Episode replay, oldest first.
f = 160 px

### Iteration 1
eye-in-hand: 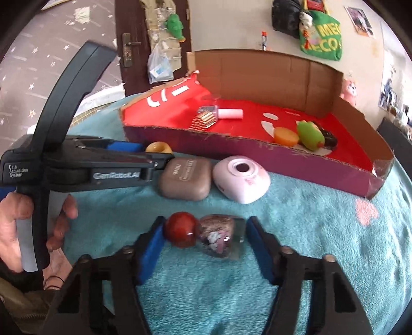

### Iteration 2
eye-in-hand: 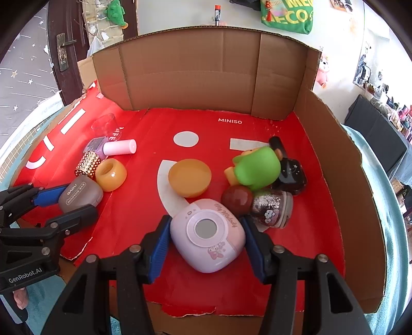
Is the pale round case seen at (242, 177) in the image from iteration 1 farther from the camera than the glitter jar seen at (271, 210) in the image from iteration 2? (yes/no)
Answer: yes
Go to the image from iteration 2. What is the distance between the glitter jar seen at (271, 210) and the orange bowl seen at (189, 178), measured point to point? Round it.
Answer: approximately 3 in
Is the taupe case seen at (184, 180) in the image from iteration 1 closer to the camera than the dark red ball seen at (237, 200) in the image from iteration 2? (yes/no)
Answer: no
